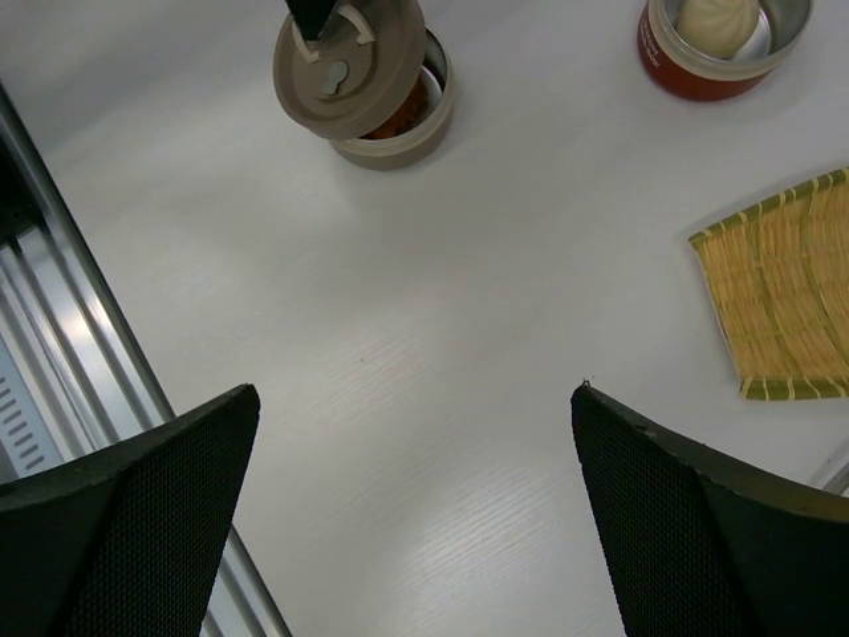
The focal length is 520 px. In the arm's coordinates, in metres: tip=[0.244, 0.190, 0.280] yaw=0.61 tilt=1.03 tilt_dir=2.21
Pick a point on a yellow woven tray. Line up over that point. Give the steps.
Yellow woven tray: pixel (774, 259)
Where the gripper would land: (431, 399)
Gap right in the picture ≈ 0.262 m
Gap up in the picture ≈ 0.106 m
Picture right, in the arm's axes = (cos(yaw), sin(yaw)) = (cos(0.61), sin(0.61)) = (0.820, 0.573)
Picture up, in the arm's axes = (-sin(yaw), cos(yaw)) = (-0.573, 0.820)
Move = gap right · picture right + gap up · picture up = 0.262 · (0.820, 0.573) + 0.106 · (-0.573, 0.820) = (0.154, 0.237) m
New position = tip + move = (0.244, 0.190) + (0.154, 0.237) = (0.398, 0.427) m
Length of the move = √(0.154² + 0.237²) = 0.283 m
Lined up to begin with (within 0.02 m)? 0.283 ≥ 0.02, so no
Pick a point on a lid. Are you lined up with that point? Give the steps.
Lid: pixel (340, 85)
Where the gripper would land: (431, 399)
Gap right in the picture ≈ -0.060 m
Gap up in the picture ≈ 0.208 m
Picture right, in the arm's axes = (cos(yaw), sin(yaw)) = (cos(0.61), sin(0.61)) = (0.820, 0.573)
Picture up, in the arm's axes = (-sin(yaw), cos(yaw)) = (-0.573, 0.820)
Move = gap right · picture right + gap up · picture up = -0.060 · (0.820, 0.573) + 0.208 · (-0.573, 0.820) = (-0.168, 0.136) m
New position = tip + move = (0.244, 0.190) + (-0.168, 0.136) = (0.076, 0.326) m
Length of the move = √((-0.168)² + 0.136²) = 0.216 m
Lined up (within 0.02 m)? 0.216 ≥ 0.02, so no
